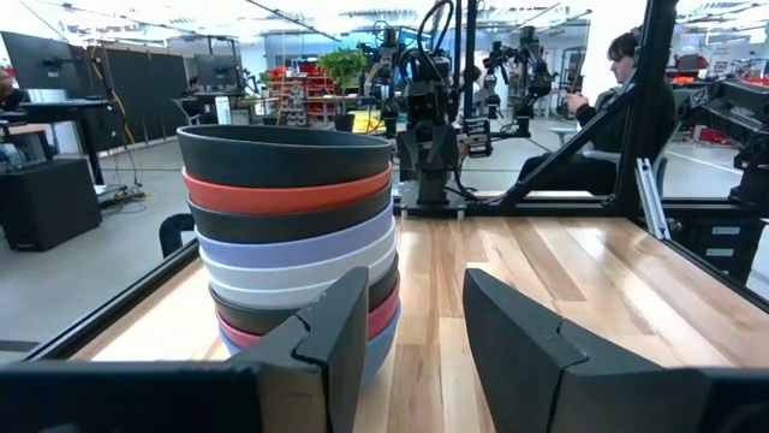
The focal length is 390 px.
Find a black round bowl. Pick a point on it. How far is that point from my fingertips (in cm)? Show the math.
Where the fingertips would meet: pixel (423, 288), depth ≈ 11.0 cm
Black round bowl: pixel (238, 155), depth ≈ 21.9 cm
Forward = object depth − fingertip depth = 21.9 − 11.0 = 10.9 cm
Right of the fingertips ≈ -9.4 cm
Down from the fingertips ≈ -5.5 cm
Distance = √(forward² + right² + down²) = √(10.9² + (-9.4)² + (-5.5)²) = 15.4 cm
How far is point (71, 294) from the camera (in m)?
2.31
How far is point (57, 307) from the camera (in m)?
2.16
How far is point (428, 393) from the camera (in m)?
0.33
